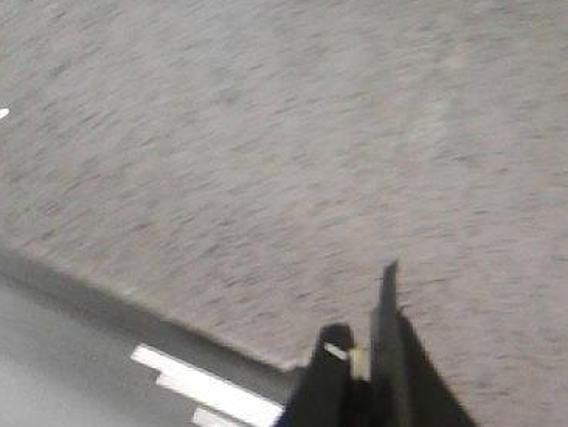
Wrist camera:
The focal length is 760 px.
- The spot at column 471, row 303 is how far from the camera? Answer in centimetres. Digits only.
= 31.4
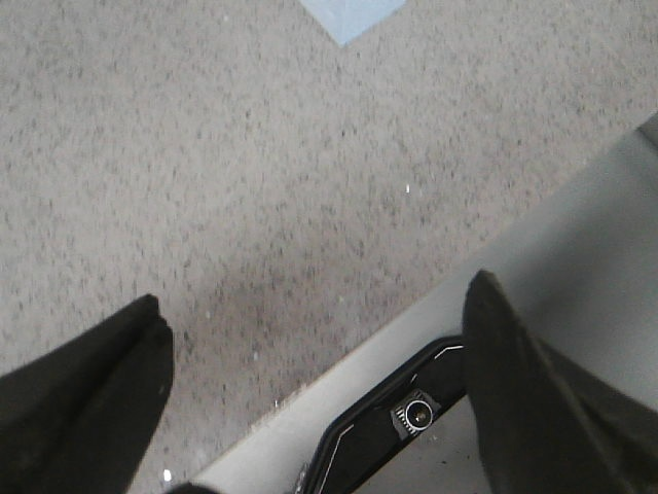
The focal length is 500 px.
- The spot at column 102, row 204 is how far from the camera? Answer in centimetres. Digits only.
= 29.8
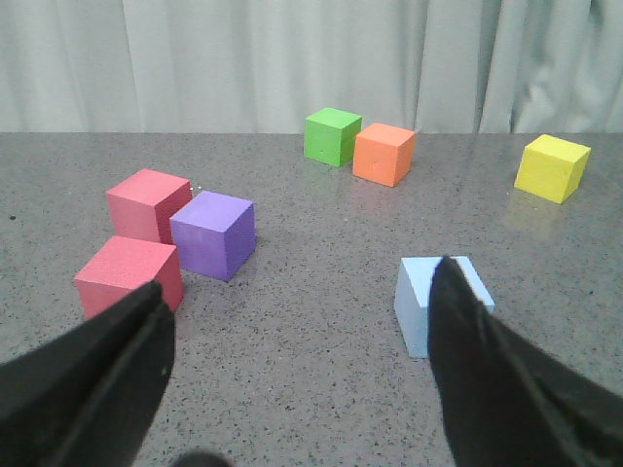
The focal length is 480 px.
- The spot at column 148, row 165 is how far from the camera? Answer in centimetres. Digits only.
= 67.4
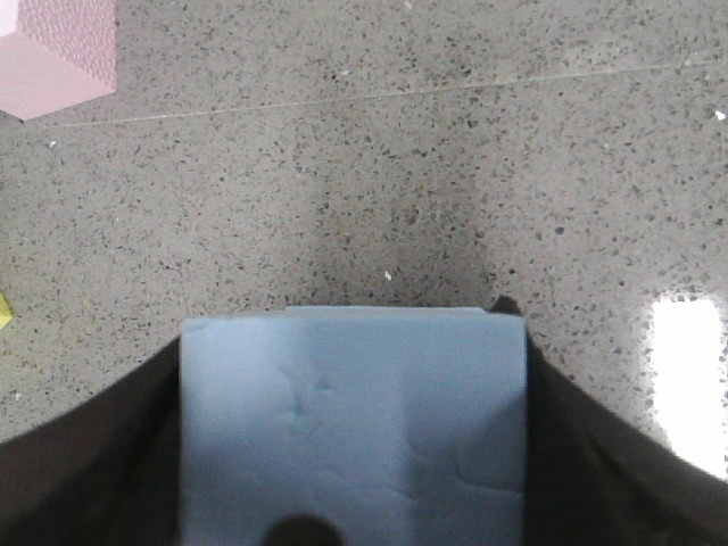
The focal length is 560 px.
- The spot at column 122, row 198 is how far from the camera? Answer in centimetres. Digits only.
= 27.8
